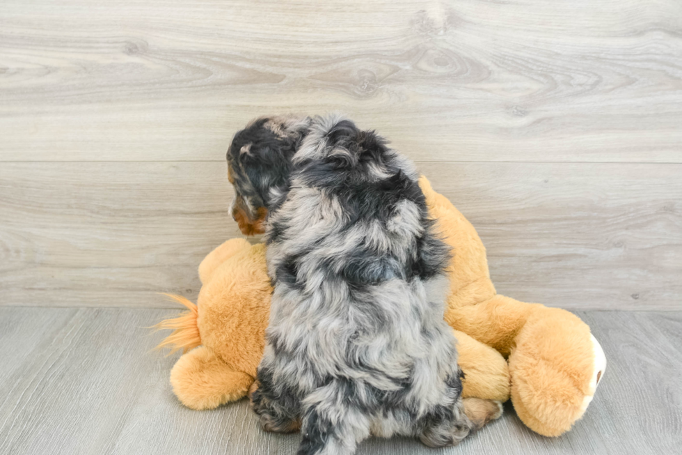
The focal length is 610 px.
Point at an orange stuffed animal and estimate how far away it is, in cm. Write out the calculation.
Location: (470, 310)
Edge pixels: (164, 320), (599, 348)
Apparent size = sqrt((599 - 164)**2 + (348 - 320)**2) = 436 px
Actual size ~ 40.0 cm
Depth = focal length * actual size / apparent size = 610 * 40.0 / 436 = 56.0 cm
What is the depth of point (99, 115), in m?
0.65
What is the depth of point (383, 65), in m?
0.62
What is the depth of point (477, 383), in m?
0.54
